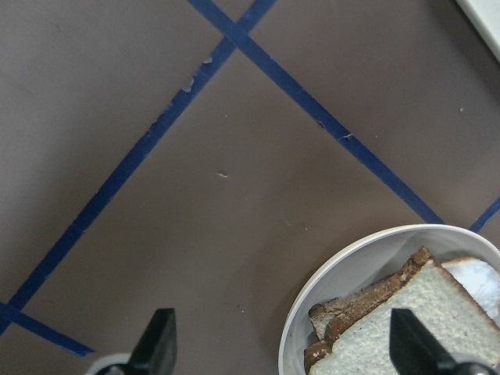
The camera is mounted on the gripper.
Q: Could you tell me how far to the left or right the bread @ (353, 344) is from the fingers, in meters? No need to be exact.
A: right: 0.06 meters
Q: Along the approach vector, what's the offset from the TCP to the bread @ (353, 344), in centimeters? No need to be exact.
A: about 9 centimeters
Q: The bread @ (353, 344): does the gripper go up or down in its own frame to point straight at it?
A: down
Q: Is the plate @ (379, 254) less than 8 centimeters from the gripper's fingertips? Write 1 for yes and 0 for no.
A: 0
